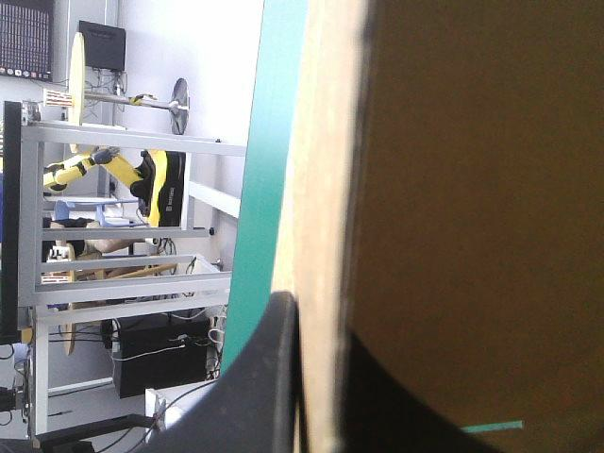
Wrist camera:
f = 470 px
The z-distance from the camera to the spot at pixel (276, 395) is 3 in.
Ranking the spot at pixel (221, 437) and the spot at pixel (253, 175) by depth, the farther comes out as the spot at pixel (253, 175).
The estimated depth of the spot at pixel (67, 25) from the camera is 141 in.
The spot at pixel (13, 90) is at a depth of 139 in.
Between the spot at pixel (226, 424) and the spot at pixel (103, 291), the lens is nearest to the spot at pixel (226, 424).
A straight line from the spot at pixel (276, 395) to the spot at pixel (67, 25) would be 164 in long.
